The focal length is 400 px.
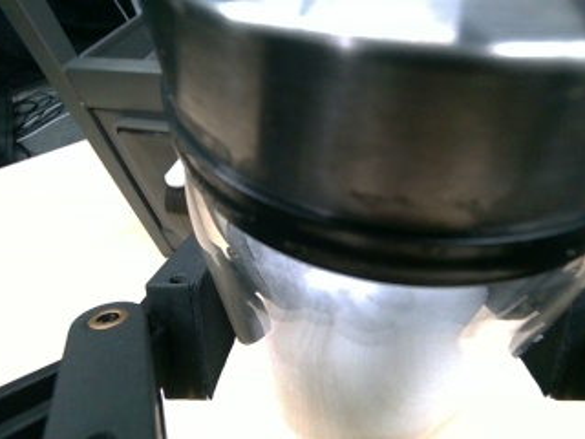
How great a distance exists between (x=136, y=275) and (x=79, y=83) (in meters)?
0.139

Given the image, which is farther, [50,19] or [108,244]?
[108,244]

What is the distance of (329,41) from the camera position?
0.034 m

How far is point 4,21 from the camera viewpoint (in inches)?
71.23

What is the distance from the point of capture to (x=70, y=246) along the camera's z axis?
313 millimetres

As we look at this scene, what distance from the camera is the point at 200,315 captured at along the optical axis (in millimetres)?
76

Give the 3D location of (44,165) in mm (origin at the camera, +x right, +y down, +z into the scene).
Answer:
(-230, -51, 393)

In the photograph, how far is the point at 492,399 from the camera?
0.645ft

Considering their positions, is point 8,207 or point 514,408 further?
point 8,207

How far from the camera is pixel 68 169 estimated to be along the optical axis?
383mm

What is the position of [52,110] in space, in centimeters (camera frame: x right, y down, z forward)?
(-107.5, -49.1, 189.0)

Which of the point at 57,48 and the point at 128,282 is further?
the point at 128,282

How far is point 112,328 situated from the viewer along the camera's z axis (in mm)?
67

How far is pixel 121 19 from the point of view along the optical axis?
1.922 metres

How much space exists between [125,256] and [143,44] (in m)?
0.149

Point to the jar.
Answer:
(382, 302)

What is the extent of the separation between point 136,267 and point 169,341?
0.225 metres

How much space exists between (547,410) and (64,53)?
0.930 ft
